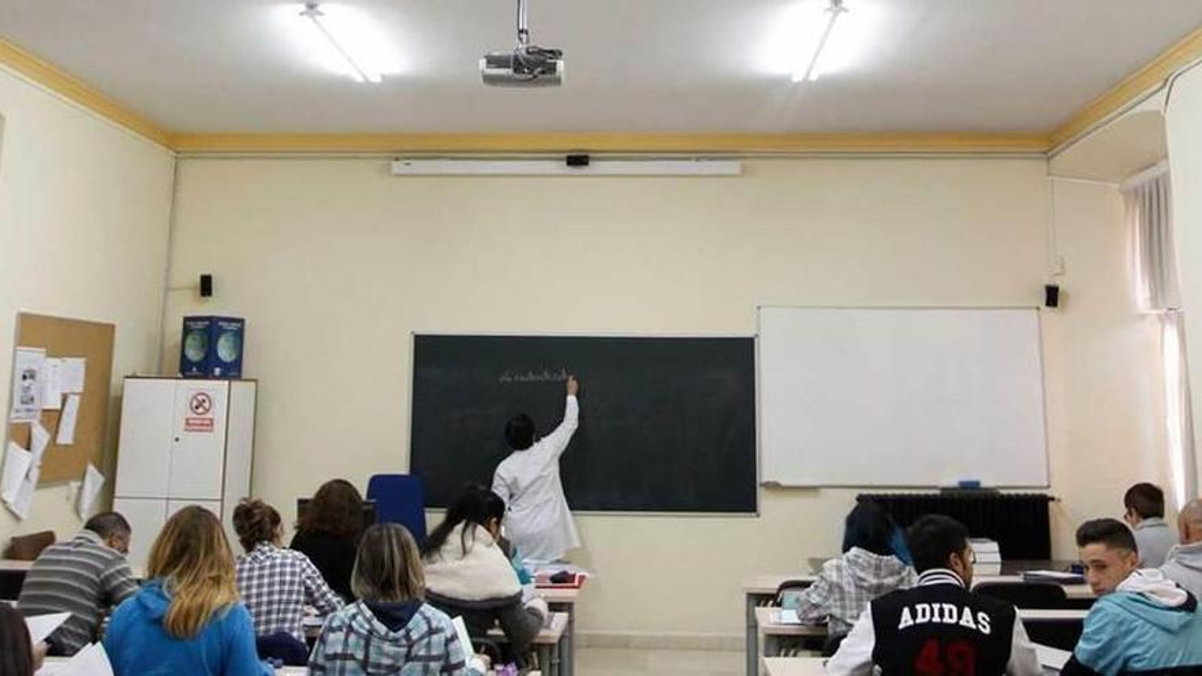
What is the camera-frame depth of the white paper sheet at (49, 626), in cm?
282.2
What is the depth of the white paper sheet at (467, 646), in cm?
258.1
